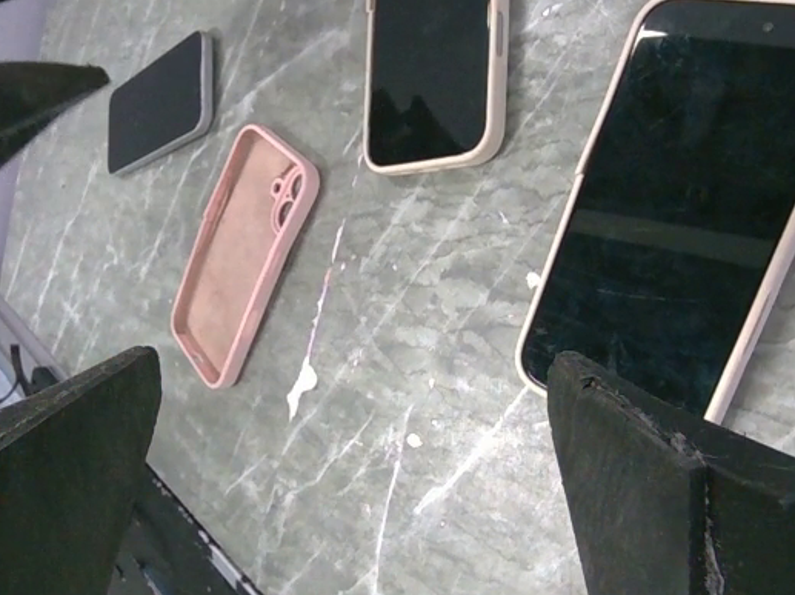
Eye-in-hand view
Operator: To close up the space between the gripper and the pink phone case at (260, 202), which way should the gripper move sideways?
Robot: left
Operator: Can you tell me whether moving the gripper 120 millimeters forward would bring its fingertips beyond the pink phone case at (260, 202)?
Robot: no
